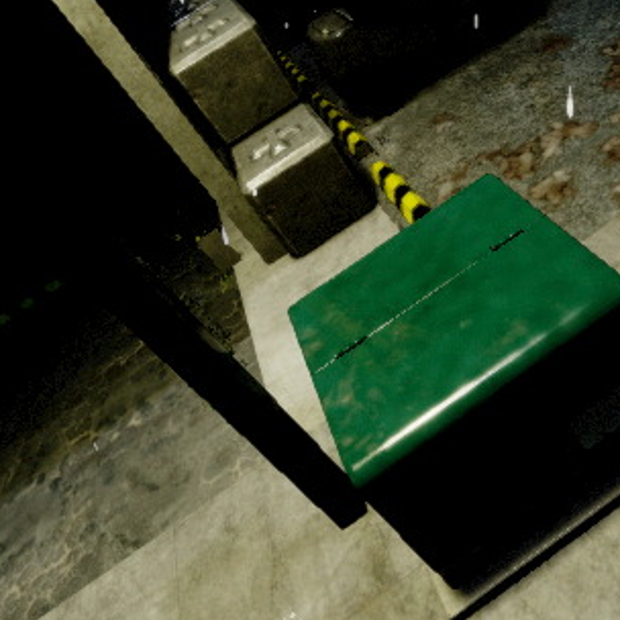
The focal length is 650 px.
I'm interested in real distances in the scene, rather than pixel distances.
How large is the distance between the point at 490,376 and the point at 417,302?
2.04ft

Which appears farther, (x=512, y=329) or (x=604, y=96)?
(x=604, y=96)

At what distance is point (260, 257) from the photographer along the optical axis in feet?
22.8

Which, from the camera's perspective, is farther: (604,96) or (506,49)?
(506,49)

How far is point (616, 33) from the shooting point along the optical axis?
5.96 metres

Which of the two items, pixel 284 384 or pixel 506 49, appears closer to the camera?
pixel 284 384

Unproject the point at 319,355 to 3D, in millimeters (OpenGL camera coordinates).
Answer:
(63, -195, -3254)

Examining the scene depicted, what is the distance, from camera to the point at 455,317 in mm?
2887

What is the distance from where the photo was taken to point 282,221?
6.19m

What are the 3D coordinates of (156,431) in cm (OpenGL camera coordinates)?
(-137, -105, -661)

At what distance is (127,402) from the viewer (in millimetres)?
7302

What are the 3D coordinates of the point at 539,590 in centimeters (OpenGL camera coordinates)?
(106, -124, -308)

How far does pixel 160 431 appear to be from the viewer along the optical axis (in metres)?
6.57

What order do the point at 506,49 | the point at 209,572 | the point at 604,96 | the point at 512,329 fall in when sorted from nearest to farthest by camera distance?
the point at 512,329 < the point at 209,572 < the point at 604,96 < the point at 506,49

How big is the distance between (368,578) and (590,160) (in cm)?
349

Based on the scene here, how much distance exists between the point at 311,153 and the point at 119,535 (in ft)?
11.5

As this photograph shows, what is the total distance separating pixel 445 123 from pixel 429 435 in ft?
15.6

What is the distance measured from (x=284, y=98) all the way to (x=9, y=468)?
4820 millimetres

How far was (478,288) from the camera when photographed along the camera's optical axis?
2935mm

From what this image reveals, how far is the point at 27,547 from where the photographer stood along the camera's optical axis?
21.2 feet

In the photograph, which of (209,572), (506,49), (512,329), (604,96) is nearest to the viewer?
(512,329)

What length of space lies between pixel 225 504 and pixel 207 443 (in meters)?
1.50

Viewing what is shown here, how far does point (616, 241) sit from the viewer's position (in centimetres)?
407
